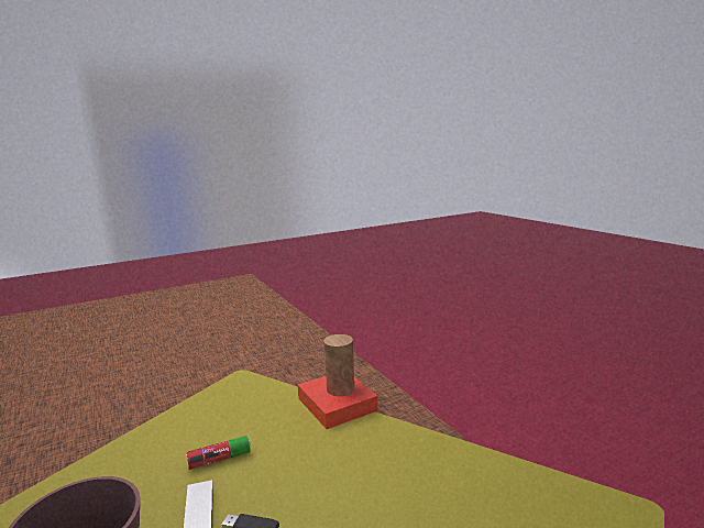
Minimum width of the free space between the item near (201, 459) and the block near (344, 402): 3.5 in
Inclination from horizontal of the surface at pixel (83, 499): 80 deg
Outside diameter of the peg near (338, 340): 1.4 in
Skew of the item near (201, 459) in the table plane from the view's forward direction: 67 deg
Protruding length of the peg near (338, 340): 2.7 in
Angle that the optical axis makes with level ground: 15 deg
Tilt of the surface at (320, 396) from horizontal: 1 deg
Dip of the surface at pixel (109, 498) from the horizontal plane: 80 deg
